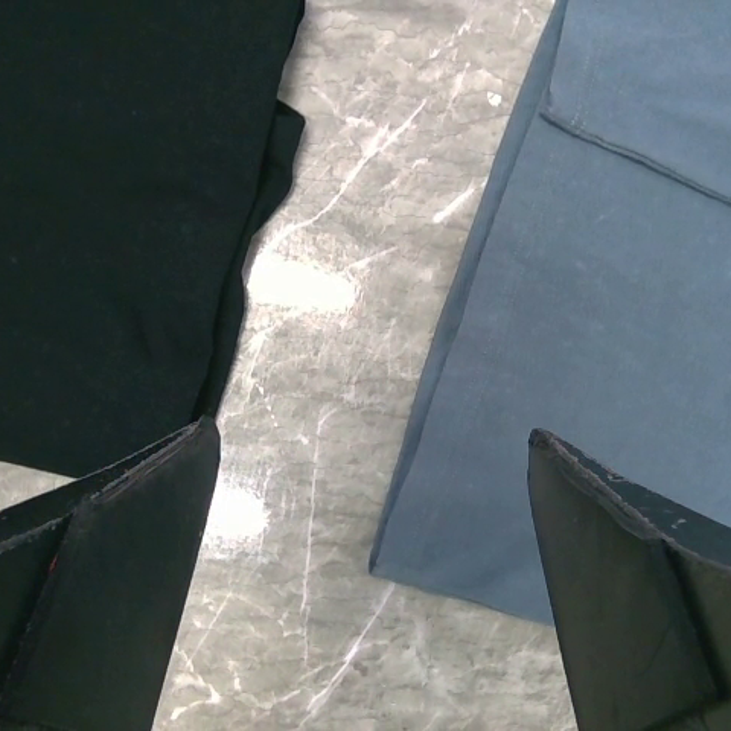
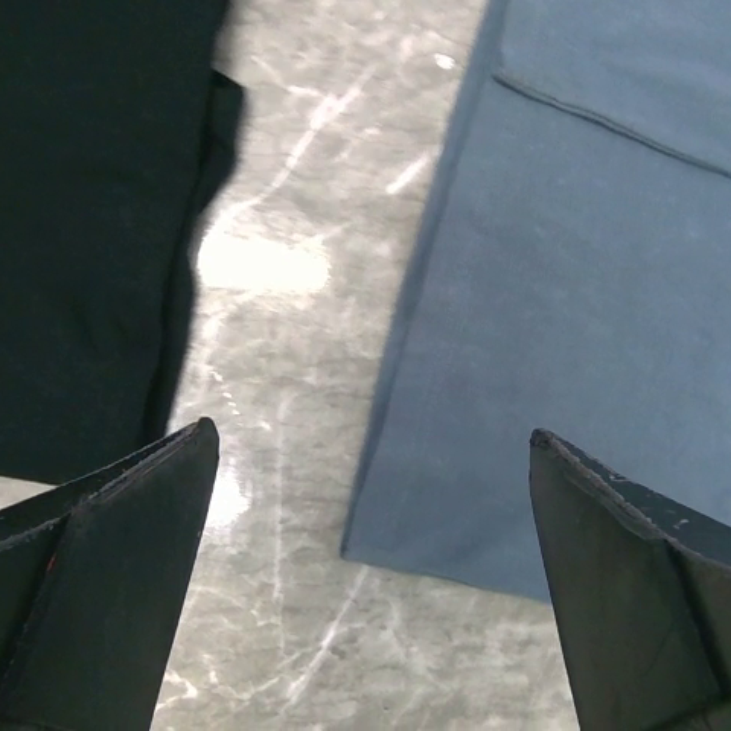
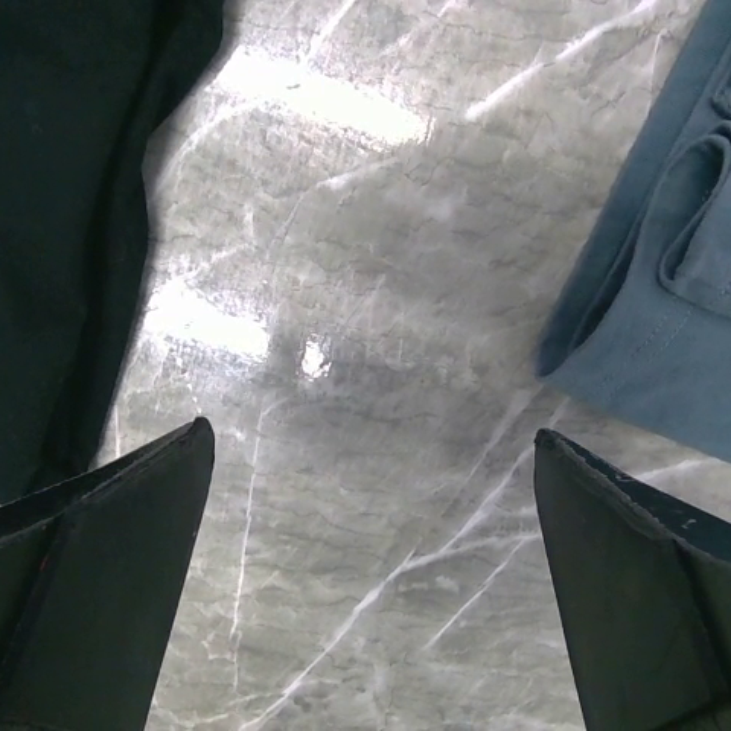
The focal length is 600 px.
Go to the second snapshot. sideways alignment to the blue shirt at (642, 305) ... Right 12.6 cm
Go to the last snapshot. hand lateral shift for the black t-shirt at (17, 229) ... Left 9.3 cm
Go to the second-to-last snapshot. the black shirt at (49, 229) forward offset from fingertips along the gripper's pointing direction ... 10.8 cm
